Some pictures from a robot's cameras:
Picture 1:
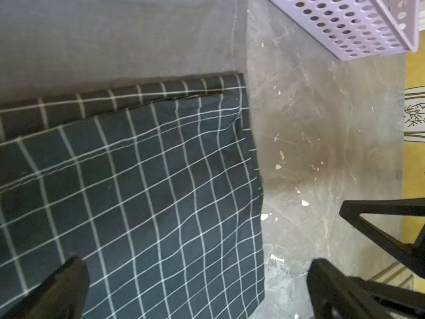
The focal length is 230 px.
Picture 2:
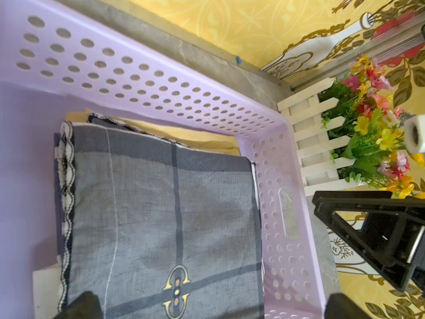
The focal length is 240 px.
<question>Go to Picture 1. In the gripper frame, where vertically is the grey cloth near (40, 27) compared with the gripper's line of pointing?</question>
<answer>0.082 m up</answer>
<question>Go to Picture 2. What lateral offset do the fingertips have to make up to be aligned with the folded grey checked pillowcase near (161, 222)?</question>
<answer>0.041 m left</answer>
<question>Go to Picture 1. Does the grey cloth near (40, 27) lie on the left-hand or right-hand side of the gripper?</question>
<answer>left</answer>
